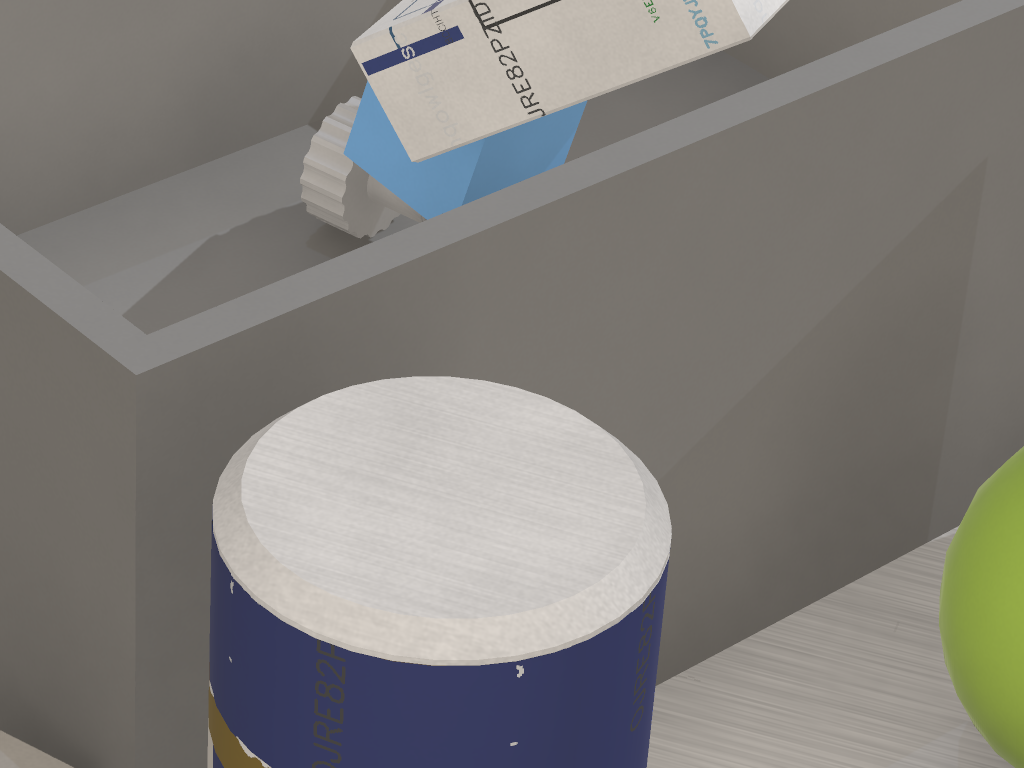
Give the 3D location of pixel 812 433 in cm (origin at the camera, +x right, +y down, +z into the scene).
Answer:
(5.6, 0.9, 67.9)

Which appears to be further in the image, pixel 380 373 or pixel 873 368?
pixel 873 368

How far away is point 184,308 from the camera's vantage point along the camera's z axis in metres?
0.772

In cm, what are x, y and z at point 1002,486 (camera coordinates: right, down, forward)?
(8.6, 1.8, 64.6)

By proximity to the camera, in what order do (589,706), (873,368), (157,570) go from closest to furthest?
(589,706)
(157,570)
(873,368)

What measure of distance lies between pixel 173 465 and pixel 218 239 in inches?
9.30

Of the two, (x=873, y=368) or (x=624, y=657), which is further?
(x=873, y=368)

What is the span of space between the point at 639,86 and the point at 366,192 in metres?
0.097

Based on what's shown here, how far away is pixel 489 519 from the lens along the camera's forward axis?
20.47 inches

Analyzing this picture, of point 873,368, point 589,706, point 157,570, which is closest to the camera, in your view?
point 589,706

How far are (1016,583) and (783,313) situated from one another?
0.065m

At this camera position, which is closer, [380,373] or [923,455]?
[380,373]

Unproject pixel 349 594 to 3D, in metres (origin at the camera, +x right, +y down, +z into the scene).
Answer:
(-0.022, 0.029, 0.504)

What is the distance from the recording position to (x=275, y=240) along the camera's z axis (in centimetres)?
79.5

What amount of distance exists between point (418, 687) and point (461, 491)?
0.035m

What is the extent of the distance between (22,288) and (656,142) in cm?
11.3

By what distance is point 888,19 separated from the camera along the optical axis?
32.60 inches

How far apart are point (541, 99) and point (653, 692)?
19.9cm

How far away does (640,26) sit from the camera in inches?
27.18

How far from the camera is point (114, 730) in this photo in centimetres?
59.2

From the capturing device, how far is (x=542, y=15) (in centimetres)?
69.9

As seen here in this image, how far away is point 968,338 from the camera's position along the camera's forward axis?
70.0cm

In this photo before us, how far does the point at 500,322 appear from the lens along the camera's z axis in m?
0.600
